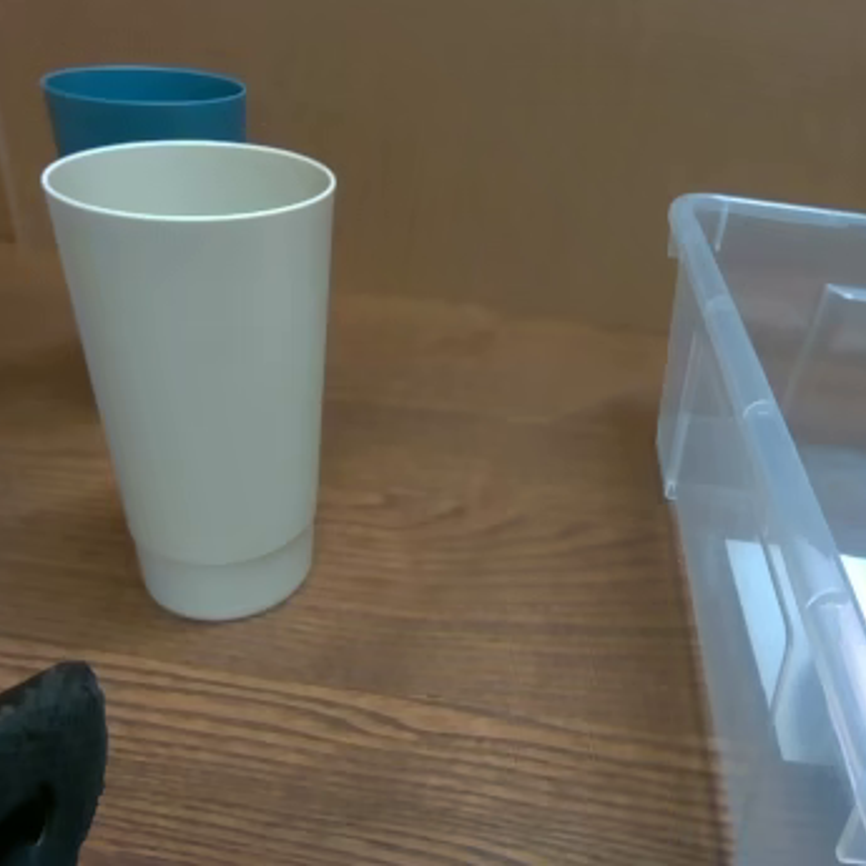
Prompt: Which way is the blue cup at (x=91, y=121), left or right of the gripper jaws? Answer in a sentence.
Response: To center on the blue cup at (x=91, y=121), the arm must translate left.

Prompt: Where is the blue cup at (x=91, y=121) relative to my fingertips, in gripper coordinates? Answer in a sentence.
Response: Measured from the fingertips in the gripper's own frame, the blue cup at (x=91, y=121) lies 18.0 cm to the left, 3.3 cm up and 29.6 cm forward.

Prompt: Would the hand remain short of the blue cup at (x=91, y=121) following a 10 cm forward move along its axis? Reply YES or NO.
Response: YES.

